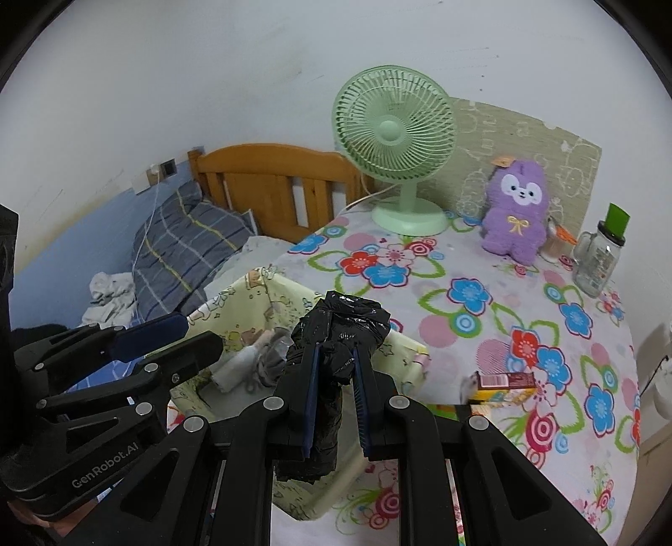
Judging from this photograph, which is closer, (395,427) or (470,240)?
(395,427)

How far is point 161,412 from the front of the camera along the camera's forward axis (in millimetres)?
78

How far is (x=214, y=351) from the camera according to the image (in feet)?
0.45

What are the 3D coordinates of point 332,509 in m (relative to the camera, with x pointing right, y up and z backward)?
(-0.002, -0.197, -0.167)

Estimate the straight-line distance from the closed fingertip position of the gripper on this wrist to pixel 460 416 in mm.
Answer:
163

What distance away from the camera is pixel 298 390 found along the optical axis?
3.36 inches

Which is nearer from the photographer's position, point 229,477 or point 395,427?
point 229,477

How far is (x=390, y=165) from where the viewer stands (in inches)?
15.51

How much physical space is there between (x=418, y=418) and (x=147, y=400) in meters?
0.10

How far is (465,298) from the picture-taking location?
354 mm

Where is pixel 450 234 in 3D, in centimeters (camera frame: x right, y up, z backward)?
(24.3, 11.0, -49.6)

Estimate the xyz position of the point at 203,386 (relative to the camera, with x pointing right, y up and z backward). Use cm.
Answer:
(-14.9, -11.3, -25.5)

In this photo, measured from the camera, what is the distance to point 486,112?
389mm

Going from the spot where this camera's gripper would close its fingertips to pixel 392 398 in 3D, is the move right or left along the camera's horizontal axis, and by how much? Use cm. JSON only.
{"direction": "right", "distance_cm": 1.8}

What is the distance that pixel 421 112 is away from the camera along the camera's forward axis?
31.0 centimetres

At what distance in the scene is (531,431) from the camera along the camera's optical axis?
19.1 cm

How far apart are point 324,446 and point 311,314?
0.07 m

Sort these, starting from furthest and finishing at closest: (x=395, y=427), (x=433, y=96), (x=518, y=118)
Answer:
(x=518, y=118)
(x=433, y=96)
(x=395, y=427)

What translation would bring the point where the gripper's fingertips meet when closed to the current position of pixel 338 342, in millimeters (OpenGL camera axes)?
(1, 10, 9)

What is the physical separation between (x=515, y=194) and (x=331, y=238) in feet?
1.25

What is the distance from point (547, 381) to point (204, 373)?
1.370ft

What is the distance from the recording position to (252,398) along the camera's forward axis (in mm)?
252

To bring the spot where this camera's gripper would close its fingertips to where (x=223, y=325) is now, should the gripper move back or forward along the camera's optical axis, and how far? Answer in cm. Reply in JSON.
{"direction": "forward", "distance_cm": 12.3}

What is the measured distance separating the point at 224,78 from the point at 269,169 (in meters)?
0.46

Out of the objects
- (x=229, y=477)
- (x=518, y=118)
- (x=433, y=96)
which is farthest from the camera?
(x=518, y=118)

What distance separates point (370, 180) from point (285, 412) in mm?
675

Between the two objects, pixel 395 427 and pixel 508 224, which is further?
pixel 508 224
